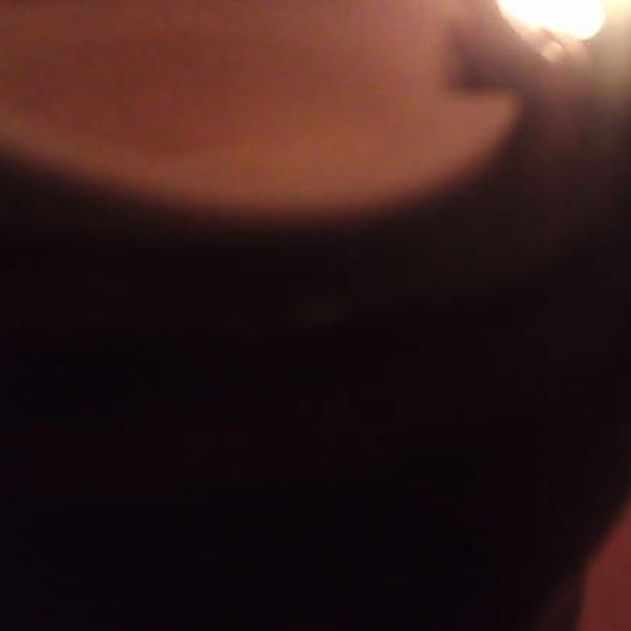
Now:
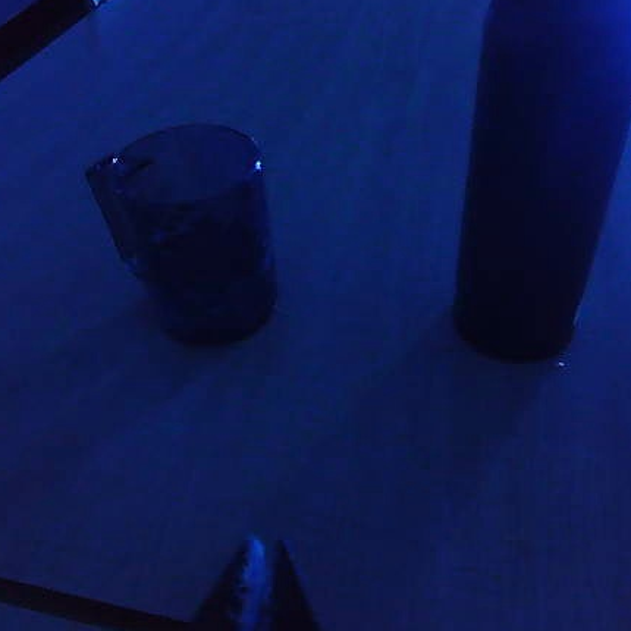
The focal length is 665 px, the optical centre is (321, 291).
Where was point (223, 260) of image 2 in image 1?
out of view
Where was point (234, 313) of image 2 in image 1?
out of view
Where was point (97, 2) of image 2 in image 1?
out of view
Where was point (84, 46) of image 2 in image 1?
out of view
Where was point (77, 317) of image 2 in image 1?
out of view
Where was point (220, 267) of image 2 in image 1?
out of view
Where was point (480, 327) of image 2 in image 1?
out of view
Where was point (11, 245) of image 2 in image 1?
out of view
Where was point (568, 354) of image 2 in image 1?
out of view
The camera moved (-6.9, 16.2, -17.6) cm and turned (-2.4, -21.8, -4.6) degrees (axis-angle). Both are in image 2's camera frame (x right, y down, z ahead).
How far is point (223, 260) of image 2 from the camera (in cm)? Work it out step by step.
Match in image 1: out of view, so can't triangulate
Estimated depth ≈ 34.1 cm
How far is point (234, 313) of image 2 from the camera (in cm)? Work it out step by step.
Match in image 1: out of view, so can't triangulate
Estimated depth ≈ 36.5 cm
